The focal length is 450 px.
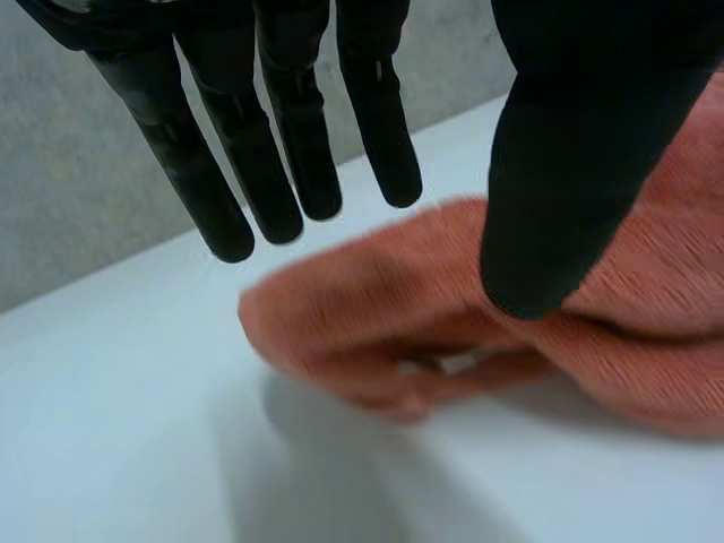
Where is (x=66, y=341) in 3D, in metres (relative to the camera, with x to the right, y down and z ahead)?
(-0.309, 0.069, 0.459)

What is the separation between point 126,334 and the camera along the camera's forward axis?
0.425 metres

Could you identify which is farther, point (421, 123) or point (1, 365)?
point (421, 123)

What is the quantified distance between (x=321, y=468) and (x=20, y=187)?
0.596 metres

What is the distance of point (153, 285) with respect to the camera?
1.715ft

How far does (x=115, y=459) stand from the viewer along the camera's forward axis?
0.273 m

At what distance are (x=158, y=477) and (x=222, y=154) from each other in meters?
0.526

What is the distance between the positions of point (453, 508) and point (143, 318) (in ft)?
1.185

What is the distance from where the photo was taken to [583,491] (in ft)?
0.657

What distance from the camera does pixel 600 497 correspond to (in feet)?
0.647

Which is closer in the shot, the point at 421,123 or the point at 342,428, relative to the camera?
the point at 342,428

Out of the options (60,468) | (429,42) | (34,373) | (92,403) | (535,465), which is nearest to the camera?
(535,465)

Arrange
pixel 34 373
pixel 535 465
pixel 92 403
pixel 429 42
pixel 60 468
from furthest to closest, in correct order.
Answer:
pixel 429 42
pixel 34 373
pixel 92 403
pixel 60 468
pixel 535 465

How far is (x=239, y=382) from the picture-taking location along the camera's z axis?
304 mm

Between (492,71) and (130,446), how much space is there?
830 mm

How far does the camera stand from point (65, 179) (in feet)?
1.971

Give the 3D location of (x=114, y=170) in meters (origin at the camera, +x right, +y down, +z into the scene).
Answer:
(-0.350, -0.148, 0.622)

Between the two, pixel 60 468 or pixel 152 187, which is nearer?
pixel 60 468

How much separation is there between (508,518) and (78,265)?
2.183ft

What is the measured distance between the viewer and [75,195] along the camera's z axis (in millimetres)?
612

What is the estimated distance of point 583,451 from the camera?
21.6cm

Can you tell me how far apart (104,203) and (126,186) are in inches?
1.51

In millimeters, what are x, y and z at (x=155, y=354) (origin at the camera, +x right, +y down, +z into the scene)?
(-174, 67, 371)
